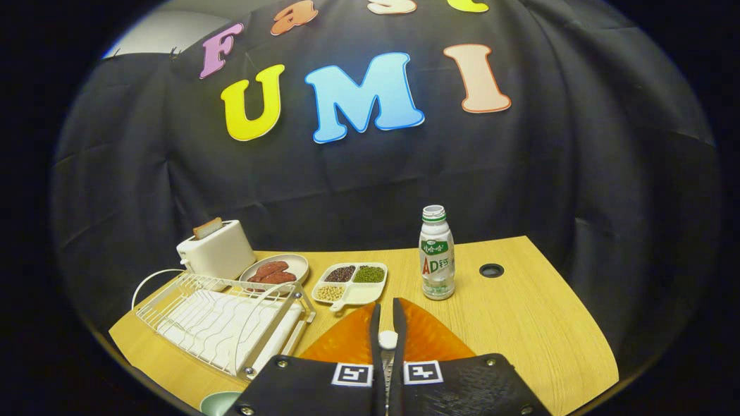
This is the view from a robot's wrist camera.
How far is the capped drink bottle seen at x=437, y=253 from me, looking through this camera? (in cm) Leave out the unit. 35.5
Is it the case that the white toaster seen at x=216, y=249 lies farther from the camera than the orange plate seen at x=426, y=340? yes
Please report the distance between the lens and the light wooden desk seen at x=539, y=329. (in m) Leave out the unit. 0.236
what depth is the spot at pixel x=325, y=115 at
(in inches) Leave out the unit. 26.5
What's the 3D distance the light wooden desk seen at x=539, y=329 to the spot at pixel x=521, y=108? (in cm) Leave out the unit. 68.5
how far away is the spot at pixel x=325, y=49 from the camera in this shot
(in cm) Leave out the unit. 60.0
